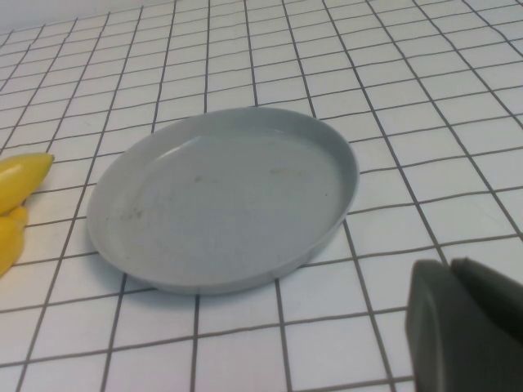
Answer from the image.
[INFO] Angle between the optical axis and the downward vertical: 50 degrees
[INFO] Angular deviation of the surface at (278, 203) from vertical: 89 degrees
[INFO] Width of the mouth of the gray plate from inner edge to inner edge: 183 millimeters
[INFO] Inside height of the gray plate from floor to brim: 15 millimeters
